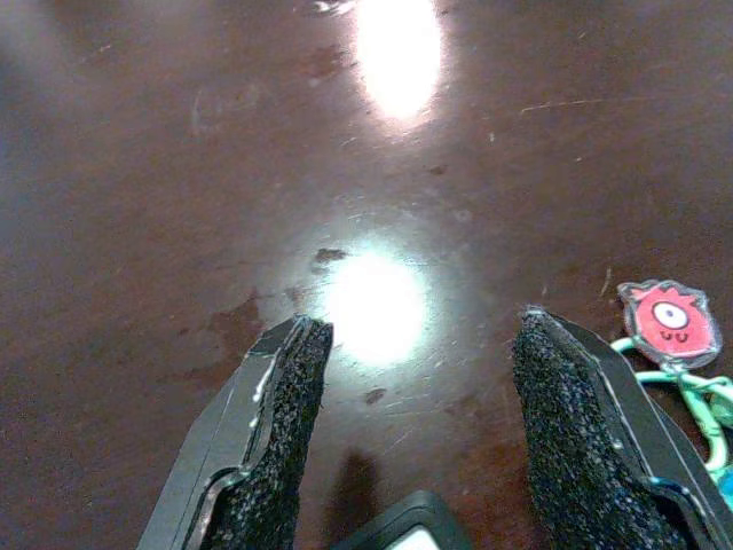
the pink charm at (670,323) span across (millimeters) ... 27
